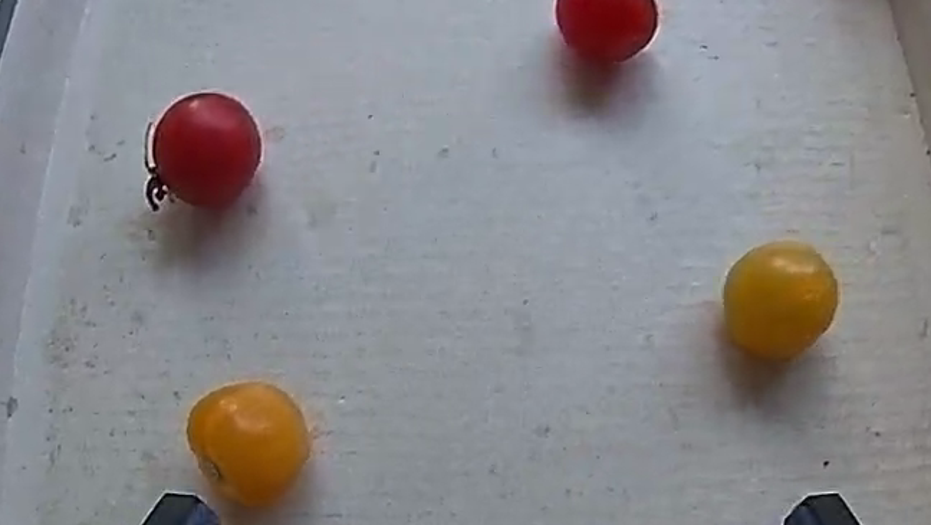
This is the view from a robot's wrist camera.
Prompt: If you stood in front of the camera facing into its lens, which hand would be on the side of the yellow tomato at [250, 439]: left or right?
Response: right

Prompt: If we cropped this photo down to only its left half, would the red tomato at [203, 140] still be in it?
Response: yes

